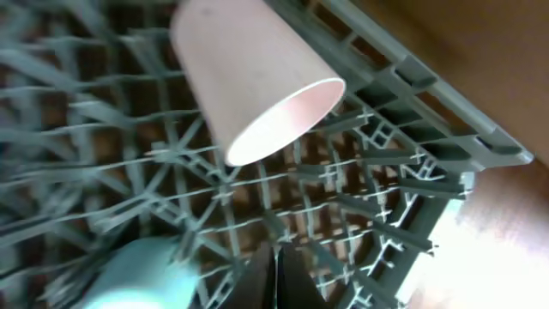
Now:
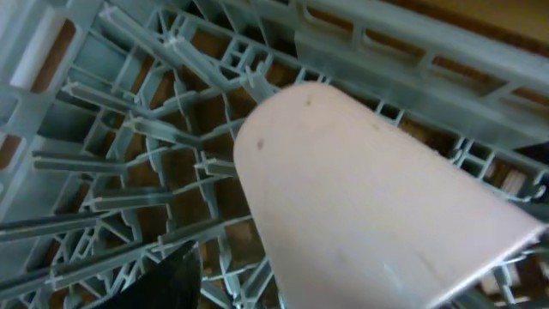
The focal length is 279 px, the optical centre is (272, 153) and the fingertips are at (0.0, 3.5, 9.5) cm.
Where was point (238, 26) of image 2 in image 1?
out of view
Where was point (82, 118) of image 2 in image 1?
out of view
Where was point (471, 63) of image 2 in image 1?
[336, 12]
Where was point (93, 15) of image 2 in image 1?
out of view
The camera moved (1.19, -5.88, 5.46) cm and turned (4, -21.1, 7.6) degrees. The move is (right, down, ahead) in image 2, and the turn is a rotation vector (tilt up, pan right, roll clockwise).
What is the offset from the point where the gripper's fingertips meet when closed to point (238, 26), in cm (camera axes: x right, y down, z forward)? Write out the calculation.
Match in image 1: out of view, so can't triangulate
Depth ≈ 22.8 cm
Right of the camera = (x - centre x) · depth / focal length = (238 - 272) · 22.8 / 279 = -2.8 cm
Down from the camera = (y - centre y) · depth / focal length = (26 - 153) · 22.8 / 279 = -10.4 cm
From the fingertips = (right, down, depth) - fingertips = (-2.8, -10.4, 22.8) - (0.0, 3.5, 9.5) = (-2.8, -13.9, 13.3) cm
Would closing now pinch that exact spot? no
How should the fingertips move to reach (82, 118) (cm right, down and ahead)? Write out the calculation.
Match in image 1: out of view, so can't triangulate
Depth ≈ 24.9 cm
Right of the camera = (x - centre x) · depth / focal length = (82 - 272) · 24.9 / 279 = -17.0 cm
Down from the camera = (y - centre y) · depth / focal length = (118 - 153) · 24.9 / 279 = -3.1 cm
From the fingertips = (right, down, depth) - fingertips = (-17.0, -3.1, 24.9) - (0.0, 3.5, 9.5) = (-17.0, -6.6, 15.4) cm
Would closing now pinch that exact spot? no
